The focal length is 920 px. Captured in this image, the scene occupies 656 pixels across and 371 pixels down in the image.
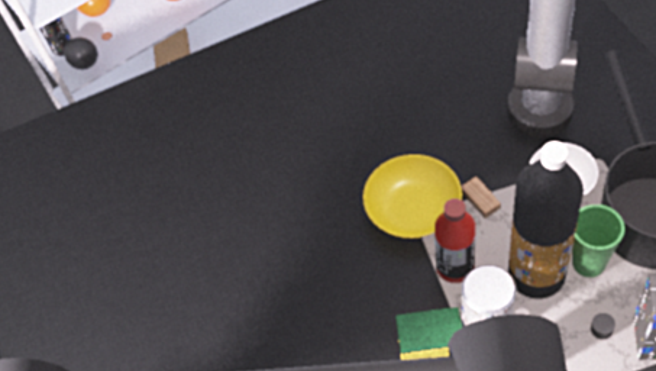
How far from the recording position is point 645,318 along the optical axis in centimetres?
121.7

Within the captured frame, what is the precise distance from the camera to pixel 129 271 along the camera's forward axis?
1.452 meters

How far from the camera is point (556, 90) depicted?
1414mm

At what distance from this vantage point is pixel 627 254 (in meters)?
1.337

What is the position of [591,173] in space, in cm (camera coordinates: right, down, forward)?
(41.5, -2.0, 142.4)

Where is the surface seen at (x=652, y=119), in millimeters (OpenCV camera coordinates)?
(538, -110, 1493)

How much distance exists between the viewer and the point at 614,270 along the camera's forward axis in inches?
53.09

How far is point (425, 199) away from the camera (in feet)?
4.771

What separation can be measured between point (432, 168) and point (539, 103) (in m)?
0.202

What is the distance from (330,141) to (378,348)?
38.4 cm

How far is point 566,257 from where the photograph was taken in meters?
1.259

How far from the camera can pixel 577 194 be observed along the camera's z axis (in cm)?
114.6
